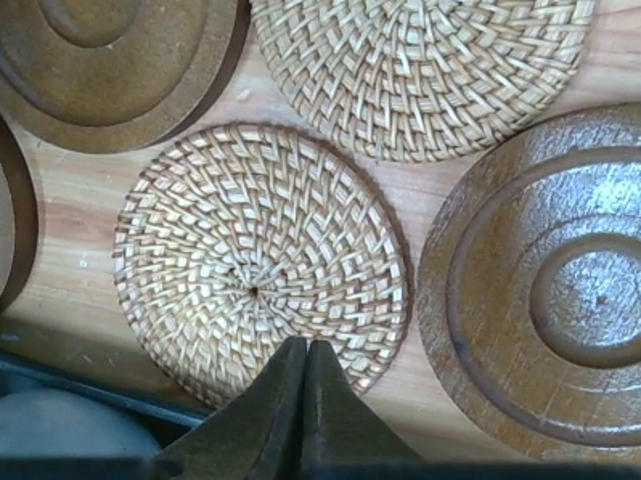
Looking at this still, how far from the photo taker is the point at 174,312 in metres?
0.23

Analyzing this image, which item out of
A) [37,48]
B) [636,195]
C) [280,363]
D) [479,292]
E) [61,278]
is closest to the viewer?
[280,363]

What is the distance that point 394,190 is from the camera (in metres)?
0.20

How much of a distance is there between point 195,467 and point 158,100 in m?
0.15

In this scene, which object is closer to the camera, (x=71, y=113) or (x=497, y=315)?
(x=497, y=315)

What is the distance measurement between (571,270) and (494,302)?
0.080 feet

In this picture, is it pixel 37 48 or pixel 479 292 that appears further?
pixel 37 48

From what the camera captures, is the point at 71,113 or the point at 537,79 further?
the point at 71,113

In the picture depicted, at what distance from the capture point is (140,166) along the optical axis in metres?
0.22

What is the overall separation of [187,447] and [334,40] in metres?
0.14

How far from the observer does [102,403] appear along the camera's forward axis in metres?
0.22

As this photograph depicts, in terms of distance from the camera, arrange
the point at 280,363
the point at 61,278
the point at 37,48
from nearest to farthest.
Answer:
the point at 280,363 < the point at 37,48 < the point at 61,278

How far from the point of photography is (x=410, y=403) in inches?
8.29

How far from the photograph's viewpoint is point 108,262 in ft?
0.77

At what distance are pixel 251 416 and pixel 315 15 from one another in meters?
0.13

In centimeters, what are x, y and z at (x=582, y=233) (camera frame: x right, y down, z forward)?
(7.5, -0.2, 17.8)

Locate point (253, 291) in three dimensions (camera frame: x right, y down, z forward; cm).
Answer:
(-2.4, 1.8, 22.0)

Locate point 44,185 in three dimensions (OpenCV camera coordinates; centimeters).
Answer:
(-10.3, -2.0, 23.6)

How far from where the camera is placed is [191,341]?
0.23 metres

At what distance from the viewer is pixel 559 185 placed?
0.18 meters

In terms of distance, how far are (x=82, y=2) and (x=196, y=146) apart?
5.9 cm

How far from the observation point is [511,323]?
188 millimetres

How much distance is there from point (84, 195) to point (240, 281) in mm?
67
